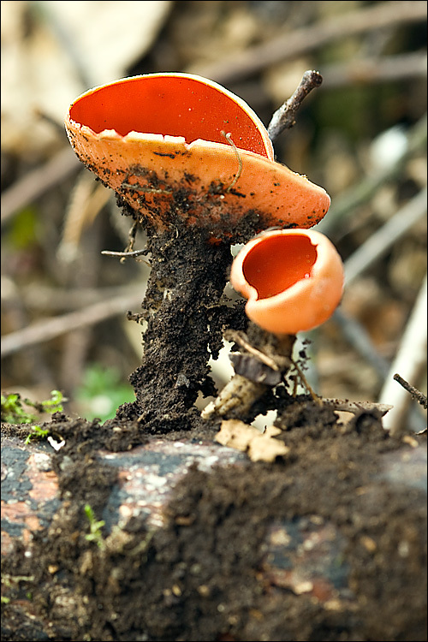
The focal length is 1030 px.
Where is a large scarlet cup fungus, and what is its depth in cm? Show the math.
Position in the image: (186, 214)
Edges: (181, 75), (191, 419)
Span in pixels = √((191 - 181)² + (419 - 75)²) = 344 px
Actual span ≈ 6.2 cm
Depth = focal length · actual span / span in pixels = 1030 · 6.2 / 344 = 18.6 cm
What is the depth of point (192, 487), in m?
0.159
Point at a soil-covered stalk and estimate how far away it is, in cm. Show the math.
Position in the image: (180, 328)
Edges: (161, 430), (197, 228)
Span in pixels = √((197 - 161)² + (430 - 228)²) = 205 px
Actual span ≈ 3.7 cm
Depth = focal length · actual span / span in pixels = 1030 · 3.7 / 205 = 18.6 cm
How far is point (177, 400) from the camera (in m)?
0.186
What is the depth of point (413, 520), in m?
0.152
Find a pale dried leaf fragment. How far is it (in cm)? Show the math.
Position in the image: (252, 440)
Edges: (220, 430), (288, 452)
Span in pixels = √((288 - 220)² + (452 - 430)²) = 71 px
Actual span ≈ 1.1 cm
Depth = focal length · actual span / span in pixels = 1030 · 1.1 / 71 = 16.0 cm
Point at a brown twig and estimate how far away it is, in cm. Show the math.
Position in the image: (293, 104)
Edges: (270, 137), (317, 71)
Span in pixels = √((317 - 270)² + (137 - 71)²) = 81 px
Actual span ≈ 1.6 cm
Depth = focal length · actual span / span in pixels = 1030 · 1.6 / 81 = 20.3 cm
